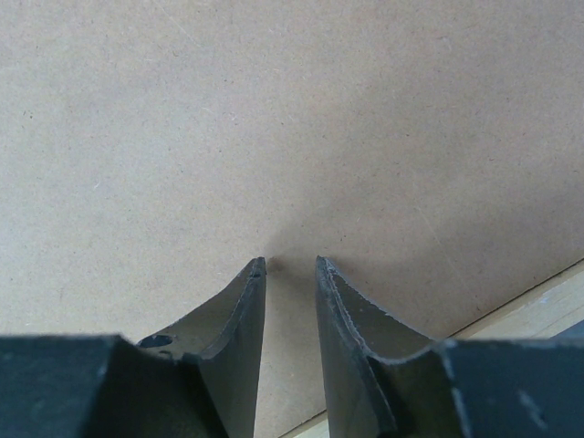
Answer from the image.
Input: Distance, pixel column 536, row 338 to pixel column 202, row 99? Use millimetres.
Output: approx 151 millimetres
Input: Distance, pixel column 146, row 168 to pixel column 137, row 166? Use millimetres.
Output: approx 4 millimetres
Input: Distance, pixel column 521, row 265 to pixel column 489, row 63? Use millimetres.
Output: approx 72 millimetres
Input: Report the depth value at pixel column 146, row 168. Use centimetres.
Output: Depth: 15.8 centimetres.
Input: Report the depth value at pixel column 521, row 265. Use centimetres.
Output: 14.1 centimetres.
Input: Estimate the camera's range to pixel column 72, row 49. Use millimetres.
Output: The camera is 158 millimetres from pixel column 72, row 49.
